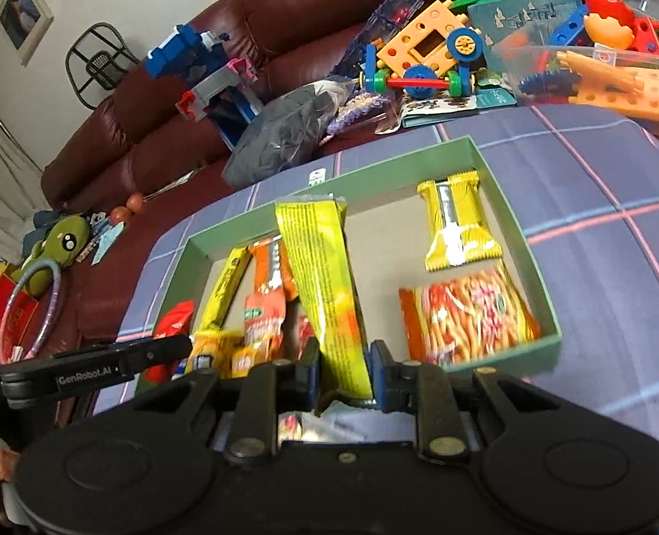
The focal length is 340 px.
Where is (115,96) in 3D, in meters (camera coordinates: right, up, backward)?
(-0.913, 0.715, -1.102)

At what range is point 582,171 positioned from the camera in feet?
0.96

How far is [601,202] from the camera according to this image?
0.849 ft

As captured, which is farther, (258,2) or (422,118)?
(258,2)

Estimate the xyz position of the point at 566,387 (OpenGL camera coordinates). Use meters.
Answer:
(0.165, -0.085, -0.188)

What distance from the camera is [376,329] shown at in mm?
294

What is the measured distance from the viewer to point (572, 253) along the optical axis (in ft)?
0.81

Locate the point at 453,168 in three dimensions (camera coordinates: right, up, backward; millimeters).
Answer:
(135, 108, -346)

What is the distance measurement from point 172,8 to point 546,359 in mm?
1441

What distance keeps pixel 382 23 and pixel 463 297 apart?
697 mm

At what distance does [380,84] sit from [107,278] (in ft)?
3.07

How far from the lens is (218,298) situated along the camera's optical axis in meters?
0.39

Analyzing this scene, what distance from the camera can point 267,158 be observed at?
565 mm

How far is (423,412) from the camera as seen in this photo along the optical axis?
68mm

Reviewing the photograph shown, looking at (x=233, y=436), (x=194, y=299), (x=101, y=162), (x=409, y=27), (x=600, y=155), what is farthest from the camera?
(x=101, y=162)

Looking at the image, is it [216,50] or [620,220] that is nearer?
[620,220]

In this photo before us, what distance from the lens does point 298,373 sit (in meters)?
0.10

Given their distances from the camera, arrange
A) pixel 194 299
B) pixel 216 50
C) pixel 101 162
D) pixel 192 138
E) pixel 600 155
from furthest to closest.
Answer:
pixel 101 162, pixel 192 138, pixel 216 50, pixel 194 299, pixel 600 155

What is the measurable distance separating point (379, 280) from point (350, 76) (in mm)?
581

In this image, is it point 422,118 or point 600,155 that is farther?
point 422,118

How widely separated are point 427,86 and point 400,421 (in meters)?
0.56

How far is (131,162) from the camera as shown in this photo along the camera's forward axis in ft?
4.01

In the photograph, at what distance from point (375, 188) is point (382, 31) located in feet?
1.70
